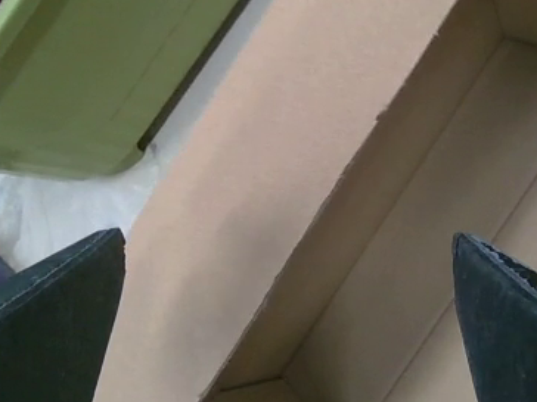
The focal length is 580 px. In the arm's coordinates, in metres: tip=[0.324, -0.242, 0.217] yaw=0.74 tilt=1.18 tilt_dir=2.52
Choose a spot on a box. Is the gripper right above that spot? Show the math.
Box: at (329, 192)
Going straight down, the gripper lands at: (309, 249)
Offset right in the image: about 0.006 m
Offset up in the image: about 0.016 m
Image right, in the arm's axes = (cos(yaw), sin(yaw)) = (cos(0.74), sin(0.74)) = (0.738, 0.674)
Image up, in the arm's axes = (-sin(yaw), cos(yaw)) = (-0.674, 0.738)
Move = offset right * image right + offset up * image up = 0.006 * (0.738, 0.674) + 0.016 * (-0.674, 0.738) = (-0.006, 0.016) m
Target = tip + move = (0.324, -0.242) + (-0.006, 0.016) = (0.318, -0.226) m
Length of the move = sqrt((-0.006)^2 + 0.016^2) = 0.017 m
Lined up (within 0.02 m)? 0.017 < 0.02, so yes
